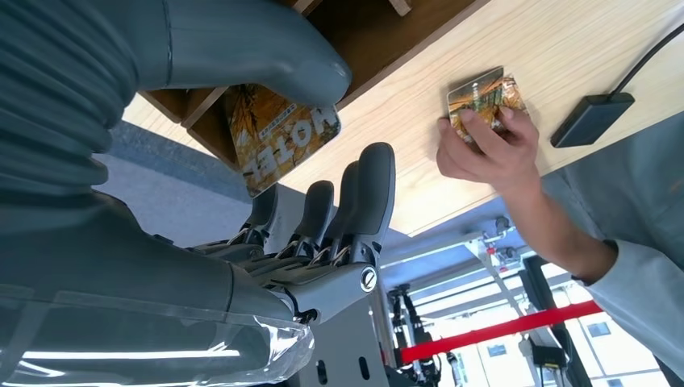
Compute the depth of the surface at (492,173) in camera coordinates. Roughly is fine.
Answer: Roughly 381 mm from the viewpoint.
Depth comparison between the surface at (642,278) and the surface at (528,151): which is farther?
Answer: I'd go with the surface at (642,278).
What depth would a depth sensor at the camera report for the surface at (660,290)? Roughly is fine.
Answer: 462 mm or so.
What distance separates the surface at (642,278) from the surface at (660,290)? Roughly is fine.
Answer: 23 mm
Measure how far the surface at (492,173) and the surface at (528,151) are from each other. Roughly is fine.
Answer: Around 49 mm.
